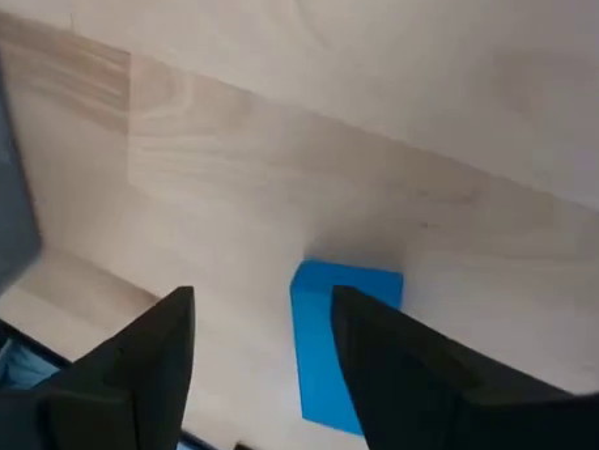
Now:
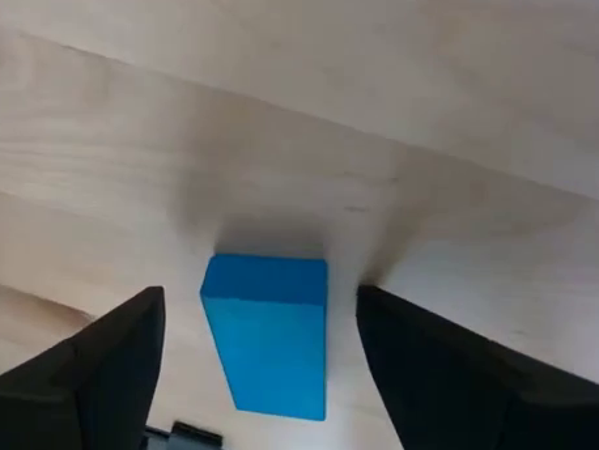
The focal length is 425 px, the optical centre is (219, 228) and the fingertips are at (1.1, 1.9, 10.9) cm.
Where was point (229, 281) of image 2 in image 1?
[313, 286]
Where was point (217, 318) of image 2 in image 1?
[300, 322]
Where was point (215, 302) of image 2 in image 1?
[299, 307]
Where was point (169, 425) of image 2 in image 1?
[231, 448]
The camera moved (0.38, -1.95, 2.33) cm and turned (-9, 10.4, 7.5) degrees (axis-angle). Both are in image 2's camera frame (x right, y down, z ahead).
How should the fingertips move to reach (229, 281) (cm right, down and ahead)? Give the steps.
In image 1: (313, 286)
Lens distortion: small
Without the rotation = (313, 286) rotated by (9, -10.4, -7.5) degrees = (236, 211)
Disparity in y = 211 - 281 = -70 px
Pixels from centre = 211 - 228 = -17 px
Depth = (focal length × move down - pixels from centre × move ahead) / disparity = (425 × (-1.95) - (-17) × 2.33) / (-70) = (-828.75 - (-39.61)) / (-70) = -789.14 / (-70) = 11.3 cm
Right of the camera = (x - centre x) × depth / focal length = (229 - 219) × 11.3 / 425 = 0.3 cm
Down from the camera = (y - centre y) × depth / focal length = (281 - 228) × 11.3 / 425 = 1.4 cm
From the fingertips = (right, down, depth) - fingertips = (0.3, 1.4, 11.3) - (1.1, 1.9, 10.9) = (-0.8, -0.5, 0.4) cm
Between the fingers? maybe
